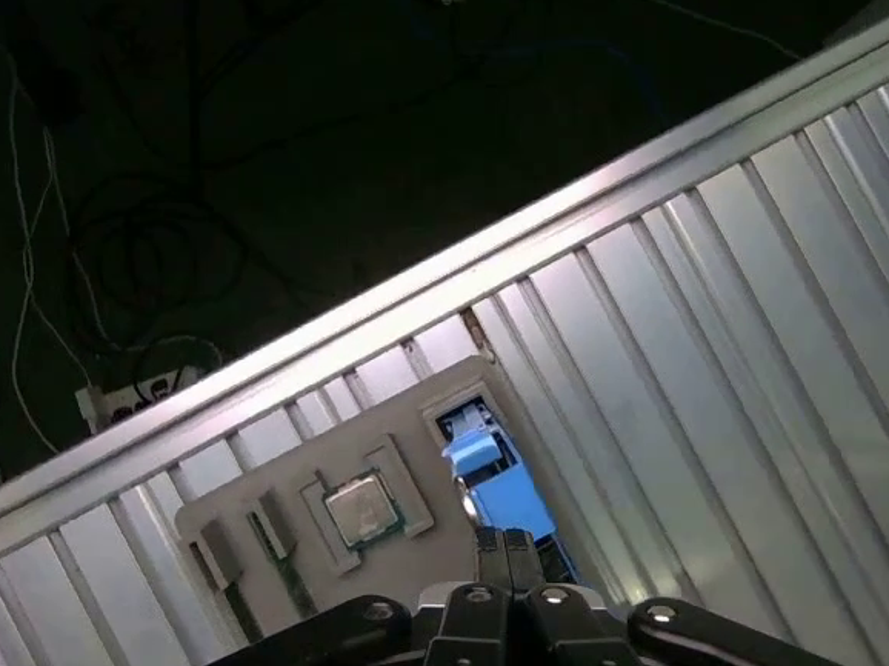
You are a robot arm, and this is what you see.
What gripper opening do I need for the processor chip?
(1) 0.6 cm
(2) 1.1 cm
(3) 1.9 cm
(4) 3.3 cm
4
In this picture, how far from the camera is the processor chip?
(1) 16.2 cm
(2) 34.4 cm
2
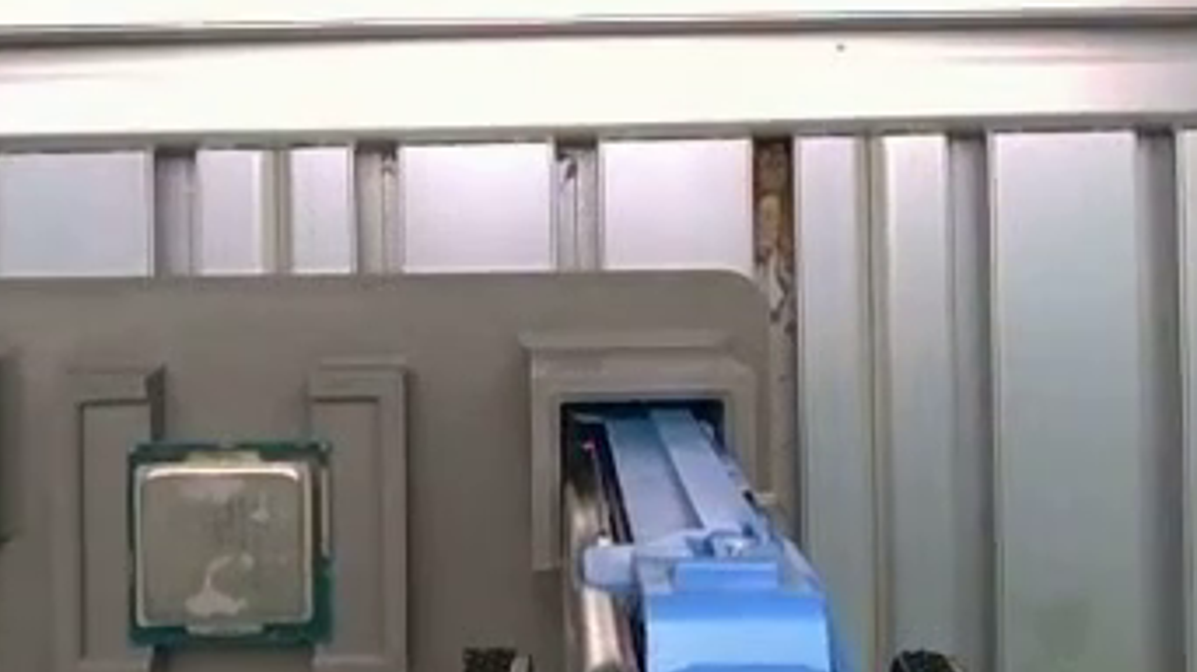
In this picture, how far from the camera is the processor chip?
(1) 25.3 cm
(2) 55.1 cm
1
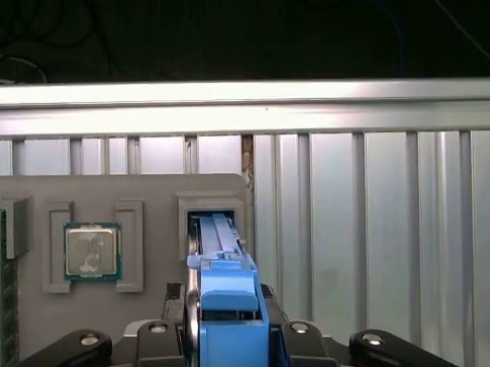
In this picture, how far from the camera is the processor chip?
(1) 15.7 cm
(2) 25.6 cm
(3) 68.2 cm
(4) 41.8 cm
2
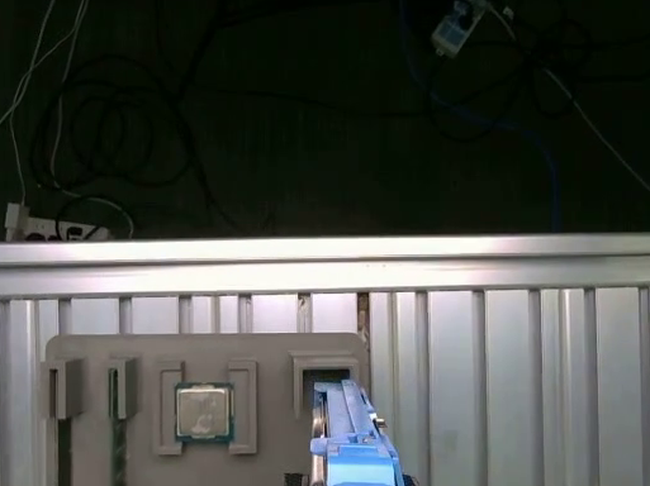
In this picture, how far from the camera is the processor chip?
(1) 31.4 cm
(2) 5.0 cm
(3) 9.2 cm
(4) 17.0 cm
1
